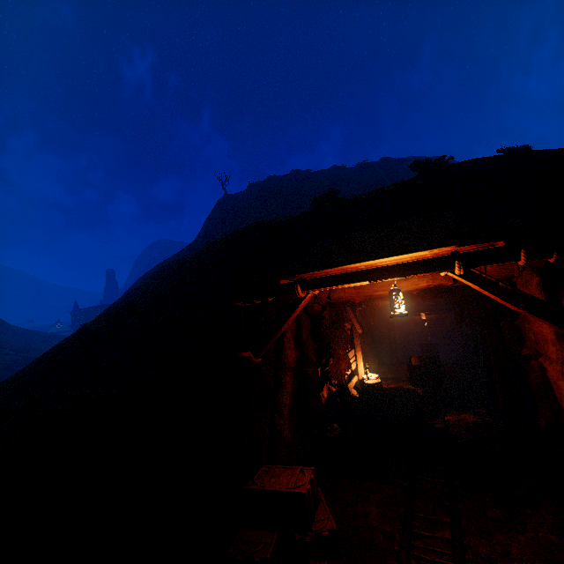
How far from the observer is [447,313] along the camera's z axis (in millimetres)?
19562

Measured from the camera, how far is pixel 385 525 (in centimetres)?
490

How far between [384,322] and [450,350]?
2474cm

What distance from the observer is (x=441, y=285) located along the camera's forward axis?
561 centimetres

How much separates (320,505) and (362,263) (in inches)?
169

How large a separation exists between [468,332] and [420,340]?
13.0 m

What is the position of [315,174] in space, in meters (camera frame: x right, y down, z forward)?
(4.50, -14.20, 37.41)

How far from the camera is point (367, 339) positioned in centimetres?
1460

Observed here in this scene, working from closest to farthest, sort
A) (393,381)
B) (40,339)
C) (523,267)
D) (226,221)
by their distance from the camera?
(523,267) < (393,381) < (226,221) < (40,339)

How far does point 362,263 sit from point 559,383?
3.38 meters

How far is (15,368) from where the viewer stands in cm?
3875

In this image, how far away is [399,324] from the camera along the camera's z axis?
25031 millimetres

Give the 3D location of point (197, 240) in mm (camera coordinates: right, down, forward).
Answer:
(-11145, -5543, 37344)

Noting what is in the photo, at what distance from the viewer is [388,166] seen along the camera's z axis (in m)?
38.4

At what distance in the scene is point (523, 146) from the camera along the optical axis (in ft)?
25.1

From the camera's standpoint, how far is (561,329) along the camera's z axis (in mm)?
3227

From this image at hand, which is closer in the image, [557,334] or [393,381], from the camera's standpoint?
[557,334]

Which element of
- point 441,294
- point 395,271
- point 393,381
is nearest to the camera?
point 395,271

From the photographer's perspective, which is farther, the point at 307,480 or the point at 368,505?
the point at 368,505

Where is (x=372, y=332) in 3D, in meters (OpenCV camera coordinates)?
(5.05, 2.84, 15.78)

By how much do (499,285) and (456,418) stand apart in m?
6.90

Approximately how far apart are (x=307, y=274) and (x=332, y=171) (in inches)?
1436

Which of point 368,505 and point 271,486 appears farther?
point 368,505
